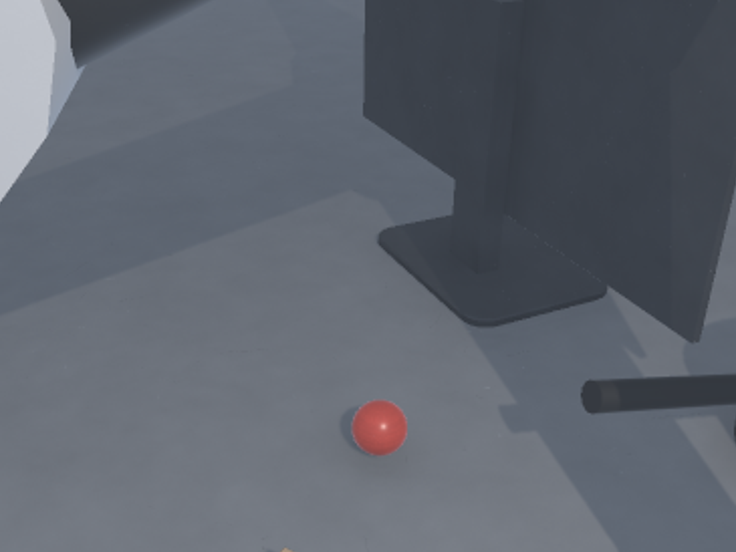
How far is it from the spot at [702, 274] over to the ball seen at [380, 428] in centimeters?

about 27.0cm

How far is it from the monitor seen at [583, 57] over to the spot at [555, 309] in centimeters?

about 24.9cm

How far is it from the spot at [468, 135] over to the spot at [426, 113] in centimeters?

about 13.3cm

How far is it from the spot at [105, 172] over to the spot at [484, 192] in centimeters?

about 53.0cm

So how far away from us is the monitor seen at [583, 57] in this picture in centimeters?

about 78.9cm

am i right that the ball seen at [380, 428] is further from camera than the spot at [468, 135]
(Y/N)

N

